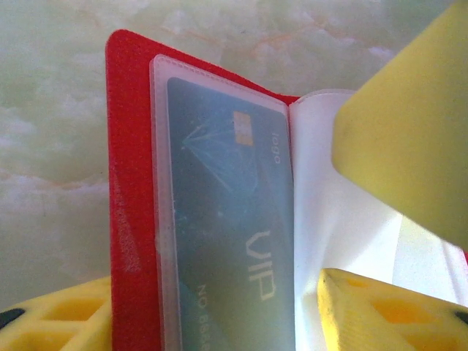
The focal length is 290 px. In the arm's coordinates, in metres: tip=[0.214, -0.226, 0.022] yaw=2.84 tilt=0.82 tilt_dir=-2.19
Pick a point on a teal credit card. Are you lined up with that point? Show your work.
Teal credit card: at (227, 219)
Where the gripper would land if lowered straight down: (237, 265)
Gap right in the picture ~ -0.008 m
Gap up in the picture ~ 0.013 m
Picture right, in the arm's axes = (cos(yaw), sin(yaw)) = (cos(2.84), sin(2.84)) = (-0.955, 0.297)
Picture up, in the arm's axes = (-sin(yaw), cos(yaw)) = (-0.297, -0.955)
Move = gap right * picture right + gap up * picture up = -0.008 * (-0.955, 0.297) + 0.013 * (-0.297, -0.955) = (0.004, -0.015) m
New position = tip + move = (0.214, -0.226) + (0.004, -0.015) = (0.218, -0.241) m
Length of the move = sqrt(0.004**2 + (-0.015)**2) = 0.016 m
Lined up (within 0.02 m)? 0.016 < 0.02, so yes
